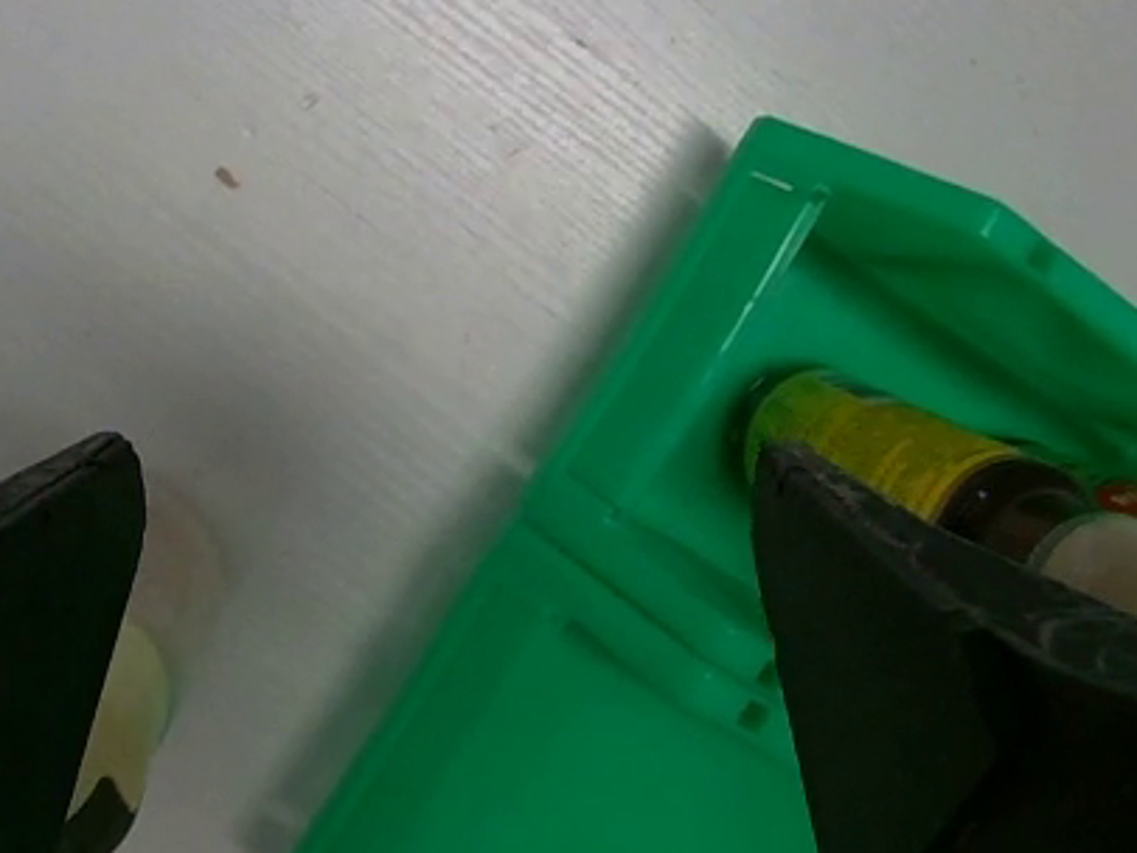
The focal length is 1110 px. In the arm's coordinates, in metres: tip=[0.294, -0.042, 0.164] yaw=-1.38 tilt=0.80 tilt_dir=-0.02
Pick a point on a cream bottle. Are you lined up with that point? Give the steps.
Cream bottle: pixel (138, 700)
Spot straight below the gripper: (351, 339)
Offset right in the image ~ -0.050 m
Offset up in the image ~ -0.062 m
Image right, in the arm's axes = (cos(yaw), sin(yaw)) = (cos(-1.38), sin(-1.38)) = (0.190, -0.982)
Image up, in the arm's axes = (-sin(yaw), cos(yaw)) = (0.982, 0.190)
Move = offset right * image right + offset up * image up = -0.050 * (0.190, -0.982) + (-0.062) * (0.982, 0.190) = (-0.070, 0.037) m
Target = tip + move = (0.294, -0.042) + (-0.070, 0.037) = (0.224, -0.005) m
Length of the move = sqrt((-0.070)**2 + 0.037**2) = 0.079 m
Lined up (within 0.02 m)? 0.079 >= 0.02, so no
